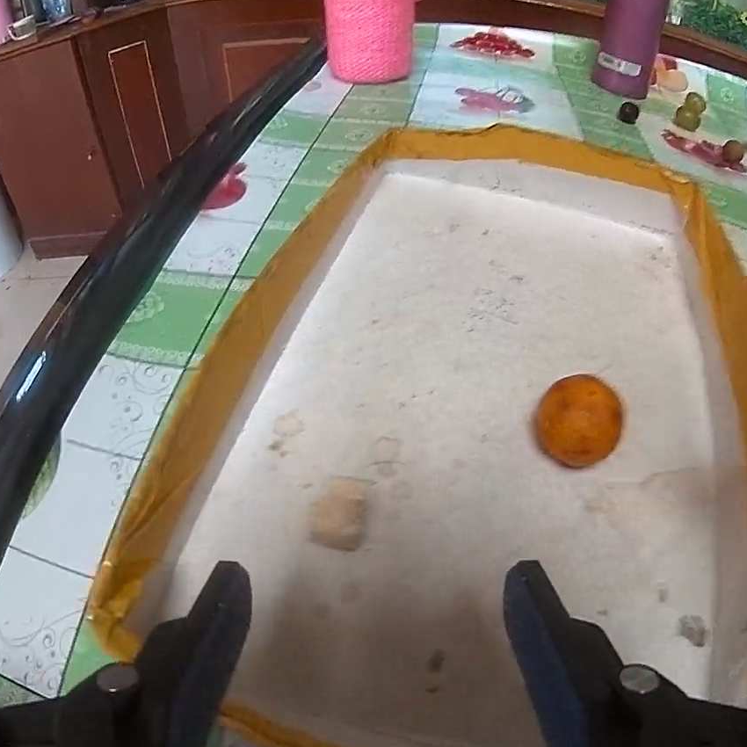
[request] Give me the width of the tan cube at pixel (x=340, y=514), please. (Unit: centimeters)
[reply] Something like 1.9 centimeters.
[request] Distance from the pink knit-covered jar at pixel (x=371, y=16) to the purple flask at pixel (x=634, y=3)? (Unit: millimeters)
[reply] approx 259 millimeters
